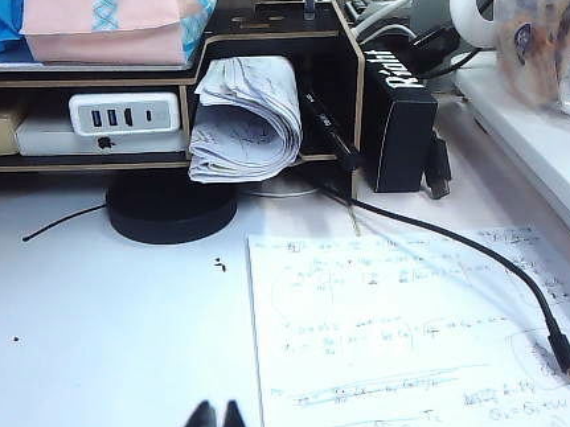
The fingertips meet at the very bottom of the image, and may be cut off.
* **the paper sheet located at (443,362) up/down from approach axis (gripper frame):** down by 0.176 meters
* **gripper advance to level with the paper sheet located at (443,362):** 0.166 meters
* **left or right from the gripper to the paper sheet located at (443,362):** right
